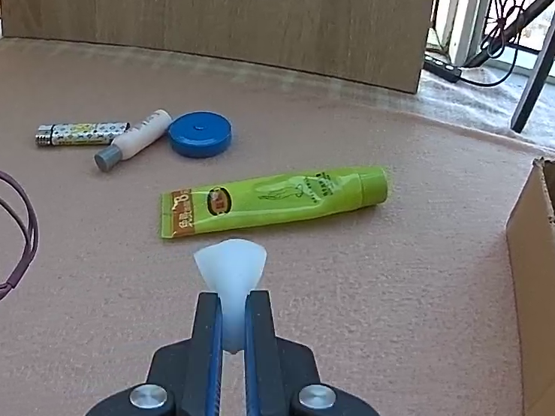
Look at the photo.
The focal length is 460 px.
Question: Along whichever side is longest, how long is the green tube?
Answer: 6.2 in

Question: Of the open cardboard box and the patterned lighter, which has the smaller depth?
Answer: The open cardboard box

Question: Quick one: the small white bottle or the green tube, which is farther out from the camera?
Answer: The small white bottle

Question: The blue round lid — how wide is it in reality?
Answer: 2.0 in

